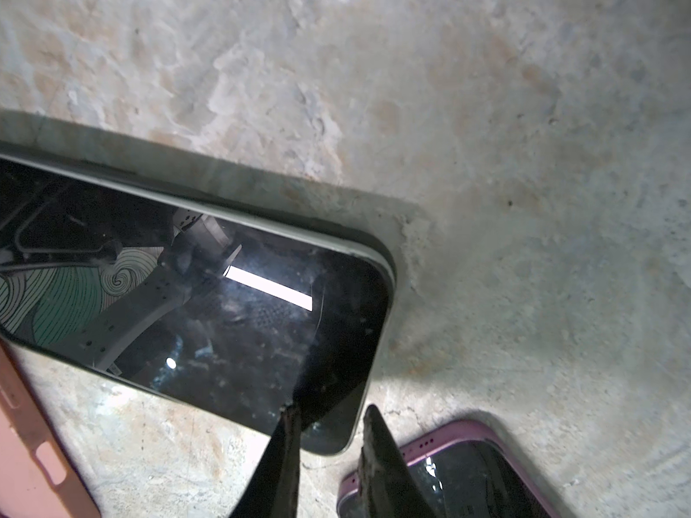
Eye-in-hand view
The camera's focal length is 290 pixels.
viewer distance to the point at x=342, y=289: 3 in
distance camera to the point at x=470, y=386: 4 in
the point at x=52, y=276 z-depth: 4 in
